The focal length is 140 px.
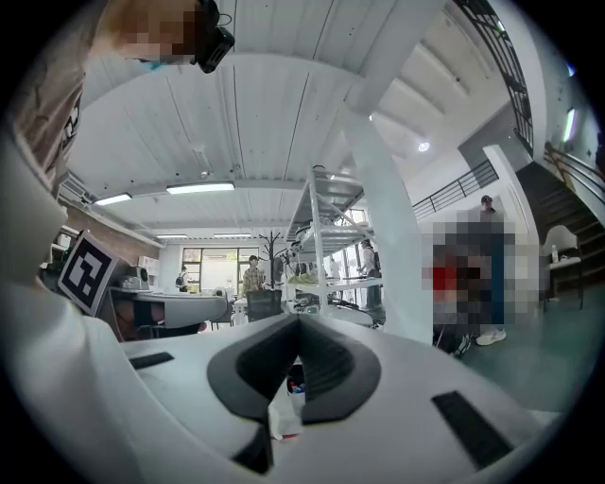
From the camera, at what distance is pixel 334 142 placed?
1.473 metres

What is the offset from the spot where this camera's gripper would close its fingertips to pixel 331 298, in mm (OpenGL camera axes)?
(392, -684, -1637)

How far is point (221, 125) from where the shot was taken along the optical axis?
1238 mm

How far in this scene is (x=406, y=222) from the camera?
78.7cm

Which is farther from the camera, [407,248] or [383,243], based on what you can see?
[383,243]

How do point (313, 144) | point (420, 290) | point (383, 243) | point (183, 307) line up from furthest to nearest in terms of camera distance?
1. point (313, 144)
2. point (383, 243)
3. point (420, 290)
4. point (183, 307)

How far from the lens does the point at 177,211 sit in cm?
280.0

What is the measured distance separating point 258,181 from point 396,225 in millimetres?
2169

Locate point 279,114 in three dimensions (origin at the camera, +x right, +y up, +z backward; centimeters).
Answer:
(-24.2, 138.4, -125.0)

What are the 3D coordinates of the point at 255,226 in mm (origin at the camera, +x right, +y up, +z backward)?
(-1255, 404, -3792)

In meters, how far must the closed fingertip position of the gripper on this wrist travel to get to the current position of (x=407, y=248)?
0.902

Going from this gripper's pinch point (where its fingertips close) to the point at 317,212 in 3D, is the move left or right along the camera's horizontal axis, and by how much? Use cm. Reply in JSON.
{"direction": "right", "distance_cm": 11.0}

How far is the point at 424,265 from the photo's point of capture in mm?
721

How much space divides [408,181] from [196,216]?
8321mm

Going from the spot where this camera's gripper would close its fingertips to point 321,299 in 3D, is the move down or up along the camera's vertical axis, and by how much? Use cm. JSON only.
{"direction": "down", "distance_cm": 28.2}

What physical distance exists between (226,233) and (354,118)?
4082 millimetres

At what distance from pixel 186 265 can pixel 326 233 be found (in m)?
5.348

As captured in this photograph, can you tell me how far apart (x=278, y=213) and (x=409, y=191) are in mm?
5976

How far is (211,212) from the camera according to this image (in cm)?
311.2

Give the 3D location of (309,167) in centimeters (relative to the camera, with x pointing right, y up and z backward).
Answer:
(6.3, 56.7, -102.7)

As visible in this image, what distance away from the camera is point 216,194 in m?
2.519

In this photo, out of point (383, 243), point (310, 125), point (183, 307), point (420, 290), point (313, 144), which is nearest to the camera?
point (183, 307)

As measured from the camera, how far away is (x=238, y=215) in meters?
3.436

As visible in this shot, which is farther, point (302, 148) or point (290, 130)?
point (302, 148)

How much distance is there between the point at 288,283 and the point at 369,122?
216.5cm

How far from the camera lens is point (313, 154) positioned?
6.126 feet
